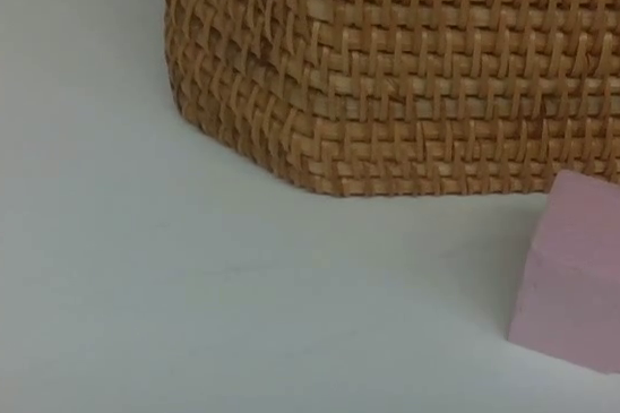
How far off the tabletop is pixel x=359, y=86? 4.2 centimeters
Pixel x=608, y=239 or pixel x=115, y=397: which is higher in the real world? pixel x=608, y=239
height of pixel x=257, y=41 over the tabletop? 4.6 centimeters
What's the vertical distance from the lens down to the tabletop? 20.3 centimeters
